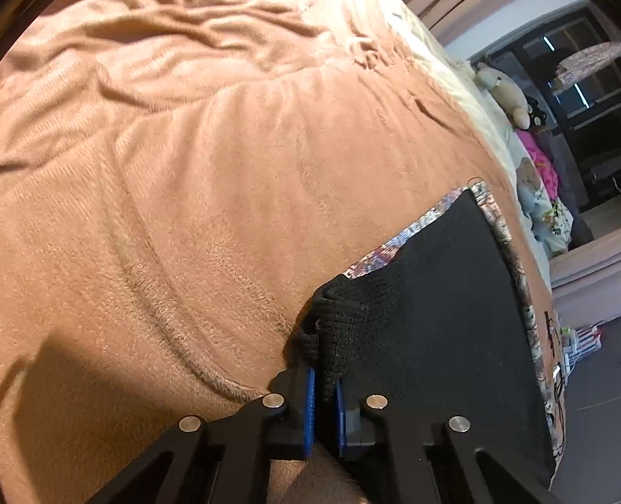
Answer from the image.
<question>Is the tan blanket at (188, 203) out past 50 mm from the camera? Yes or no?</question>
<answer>Yes</answer>
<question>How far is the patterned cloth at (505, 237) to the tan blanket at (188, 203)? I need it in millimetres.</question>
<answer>~340 mm</answer>
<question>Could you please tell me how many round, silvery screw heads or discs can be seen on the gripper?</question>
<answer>There are four round, silvery discs on the gripper.</answer>
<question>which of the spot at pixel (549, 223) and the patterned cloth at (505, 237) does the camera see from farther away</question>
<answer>the spot at pixel (549, 223)</answer>
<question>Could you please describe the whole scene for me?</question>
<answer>A black gripper is pinching a piece of dark fabric with a patterned edge, which lies on a soft, tan blanket. In the background there are a pale stuffed toy, some colourful fabrics and a dark window or glass panel.</answer>
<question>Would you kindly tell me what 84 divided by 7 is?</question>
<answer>84 divided by 7 is 12.</answer>
